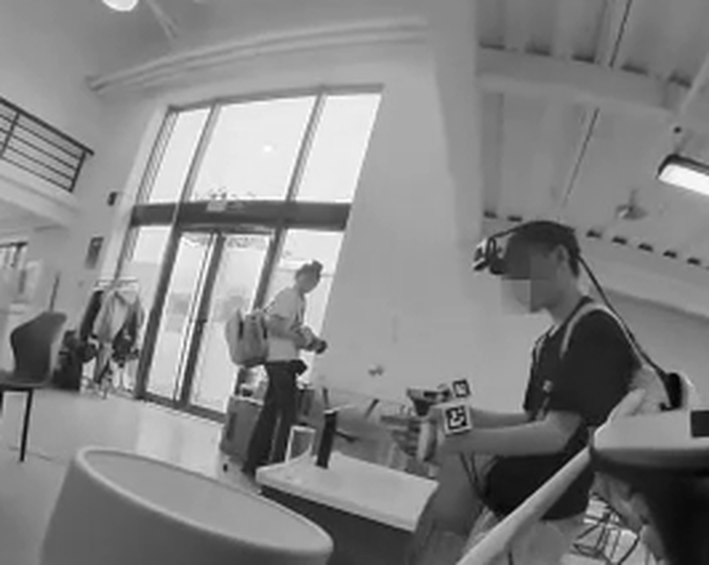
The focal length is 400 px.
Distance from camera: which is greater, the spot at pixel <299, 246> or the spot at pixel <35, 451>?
The spot at pixel <299, 246>.
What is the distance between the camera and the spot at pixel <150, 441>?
286 centimetres.
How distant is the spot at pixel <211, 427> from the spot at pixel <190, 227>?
271 centimetres.
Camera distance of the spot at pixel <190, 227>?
534 centimetres.
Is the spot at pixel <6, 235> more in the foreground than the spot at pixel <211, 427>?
Nope.
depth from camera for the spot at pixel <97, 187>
573 centimetres.
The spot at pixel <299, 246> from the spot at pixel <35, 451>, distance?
349 centimetres.
